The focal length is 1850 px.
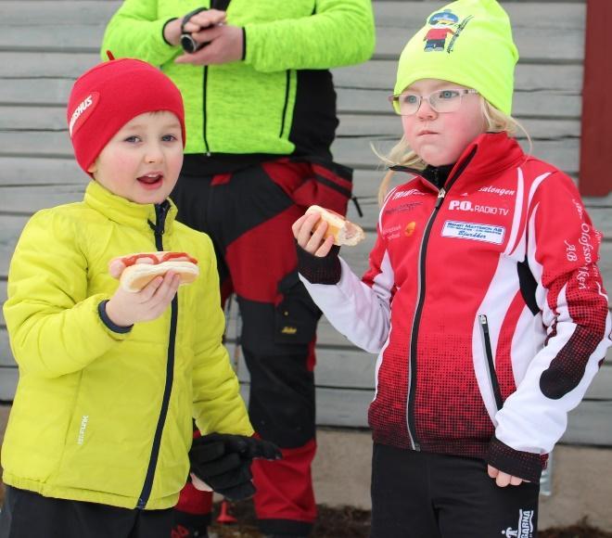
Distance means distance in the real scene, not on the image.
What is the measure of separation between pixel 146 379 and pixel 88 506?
332mm

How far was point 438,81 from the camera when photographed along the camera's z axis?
4.72 metres

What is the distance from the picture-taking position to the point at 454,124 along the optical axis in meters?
4.70

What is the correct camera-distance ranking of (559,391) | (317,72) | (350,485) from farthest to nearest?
(350,485), (317,72), (559,391)

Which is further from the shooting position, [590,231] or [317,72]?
[317,72]

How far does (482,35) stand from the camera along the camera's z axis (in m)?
4.78

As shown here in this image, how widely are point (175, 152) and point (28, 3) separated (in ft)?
16.2

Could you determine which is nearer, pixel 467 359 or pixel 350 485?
pixel 467 359

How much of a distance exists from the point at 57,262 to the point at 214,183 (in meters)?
2.15

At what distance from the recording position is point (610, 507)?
7.68m

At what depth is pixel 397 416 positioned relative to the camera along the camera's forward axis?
15.2 feet

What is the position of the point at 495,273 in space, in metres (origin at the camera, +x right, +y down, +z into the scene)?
(0.46, 0.01, 4.46)

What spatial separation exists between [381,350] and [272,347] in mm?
1453

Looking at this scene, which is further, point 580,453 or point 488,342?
point 580,453

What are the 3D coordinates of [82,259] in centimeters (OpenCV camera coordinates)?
(-52, -2, 435)

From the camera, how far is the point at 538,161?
15.4ft

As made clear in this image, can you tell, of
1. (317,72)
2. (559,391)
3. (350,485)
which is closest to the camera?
(559,391)

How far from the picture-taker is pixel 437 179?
4815mm

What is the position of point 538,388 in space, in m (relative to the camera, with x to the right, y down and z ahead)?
(0.52, 0.27, 4.18)

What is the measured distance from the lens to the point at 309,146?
21.1 feet

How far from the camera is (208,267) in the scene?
4865 millimetres

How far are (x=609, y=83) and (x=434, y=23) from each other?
3652mm

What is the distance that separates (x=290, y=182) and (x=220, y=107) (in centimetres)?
36
